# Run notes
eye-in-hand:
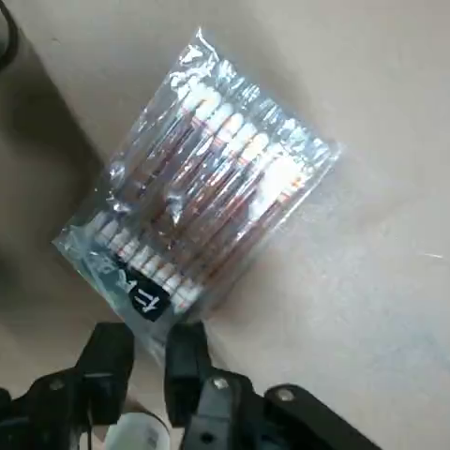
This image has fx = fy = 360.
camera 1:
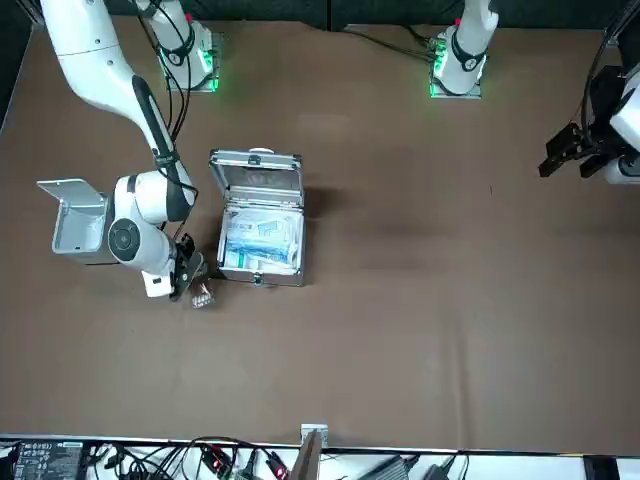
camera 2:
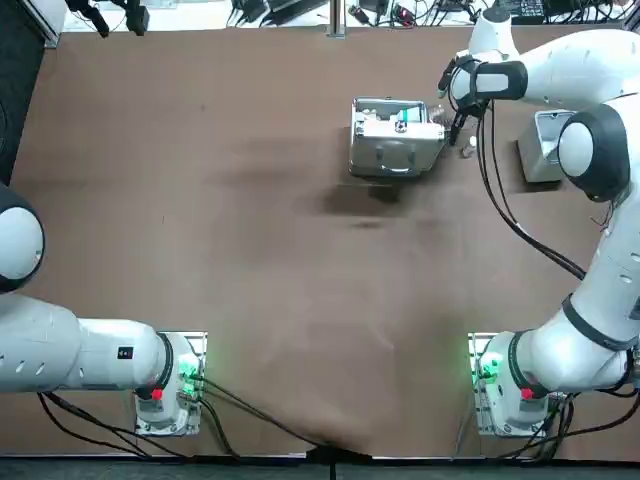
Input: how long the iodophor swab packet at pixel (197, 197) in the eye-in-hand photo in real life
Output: 11.1 centimetres.
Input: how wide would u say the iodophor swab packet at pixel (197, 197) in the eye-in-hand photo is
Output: 7.2 centimetres.
